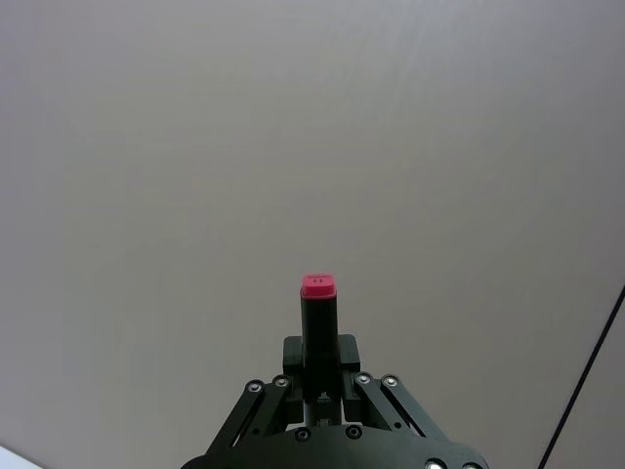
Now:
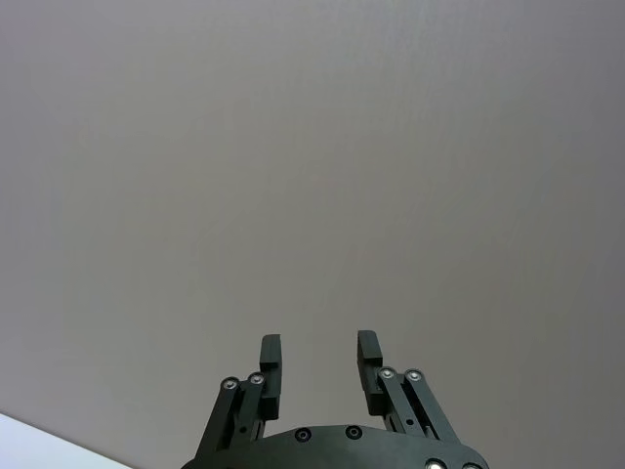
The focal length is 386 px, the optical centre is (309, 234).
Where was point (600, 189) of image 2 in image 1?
[518, 264]
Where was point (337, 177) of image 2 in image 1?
[303, 212]
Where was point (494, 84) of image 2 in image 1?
[449, 160]
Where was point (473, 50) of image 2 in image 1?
[436, 128]
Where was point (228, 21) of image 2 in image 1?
[229, 54]
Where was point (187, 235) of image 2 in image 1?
[151, 240]
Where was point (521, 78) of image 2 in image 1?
[471, 160]
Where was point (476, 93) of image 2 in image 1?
[433, 164]
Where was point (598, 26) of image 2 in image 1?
[533, 133]
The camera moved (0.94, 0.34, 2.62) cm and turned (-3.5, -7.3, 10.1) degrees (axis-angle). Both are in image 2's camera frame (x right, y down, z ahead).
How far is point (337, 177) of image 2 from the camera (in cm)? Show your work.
Match in image 1: (303, 212)
Lens distortion: small
Corrected for the turn = (303, 212) rotated by (3.5, 7.3, -10.1) degrees = (346, 185)
Parallax in x = 346 - 337 = 9 px, too small to triangulate
Depth by eye ≈ 29.9 cm
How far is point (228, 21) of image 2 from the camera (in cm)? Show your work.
Match in image 1: (229, 54)
Lens distortion: small
Corrected for the turn = (229, 54) rotated by (3.5, 7.3, -10.1) degrees = (245, 42)
Parallax in y = 42 - 21 = 21 px
Pixels from centre = 42 - 234 = -192 px
Depth = (focal length · move down - pixels from centre · move ahead) / parallax = (386 · 0.34 - (-192) · 2.62) / 21 = (131.24 - (-503.04)) / 21 = 634.28 / 21 = 30.2 cm
